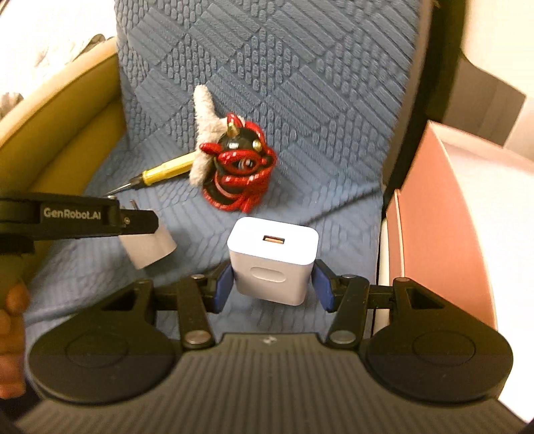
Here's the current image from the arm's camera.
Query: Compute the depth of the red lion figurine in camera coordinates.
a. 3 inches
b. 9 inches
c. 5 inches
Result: b. 9 inches
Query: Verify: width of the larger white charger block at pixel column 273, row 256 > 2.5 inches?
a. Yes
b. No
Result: b. No
